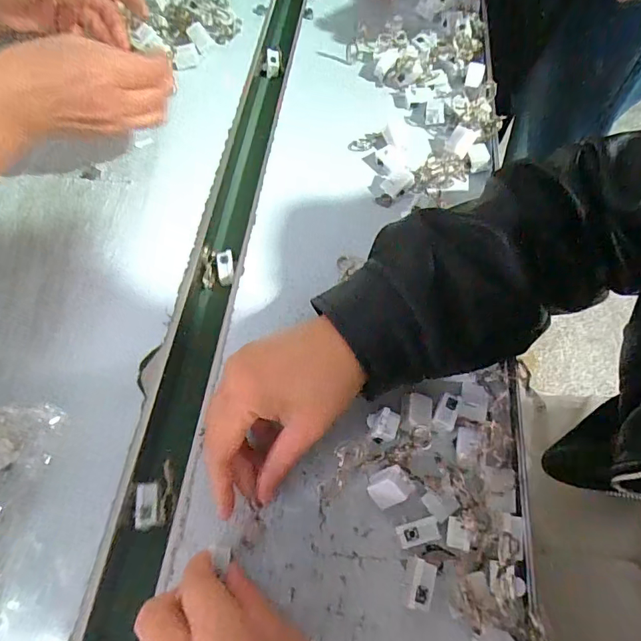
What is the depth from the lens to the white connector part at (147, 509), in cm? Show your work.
Opposite edges: (147, 482), (145, 531)
Actual size parallel to the image plane ≈ 3.3 cm
Apparent size = sqrt((147 - 145)^2 + (531 - 482)^2) = 49 px
Focal length ≈ 460 px
Distance from the camera = focal length * actual size / apparent size = 460 * 3.3 / 49 = 31.0 cm
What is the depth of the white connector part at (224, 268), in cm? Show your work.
Opposite edges: (223, 251), (227, 286)
Actual size parallel to the image plane ≈ 3.1 cm
Apparent size = sqrt((227 - 223)^2 + (286 - 251)^2) = 35 px
Distance from the camera = focal length * actual size / apparent size = 460 * 3.1 / 35 = 40.7 cm
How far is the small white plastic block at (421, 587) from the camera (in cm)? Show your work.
Opposite edges: (422, 559), (416, 609)
Actual size parallel to the image plane ≈ 3.0 cm
Apparent size = sqrt((422 - 416)^2 + (609 - 559)^2) = 50 px
Distance from the camera = focal length * actual size / apparent size = 460 * 3.0 / 50 = 27.6 cm
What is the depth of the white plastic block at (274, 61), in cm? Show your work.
Opposite edges: (273, 49), (272, 78)
Actual size parallel to the image plane ≈ 3.4 cm
Apparent size = sqrt((273 - 272)^2 + (78 - 49)^2) = 29 px
Distance from the camera = focal length * actual size / apparent size = 460 * 3.4 / 29 = 53.9 cm
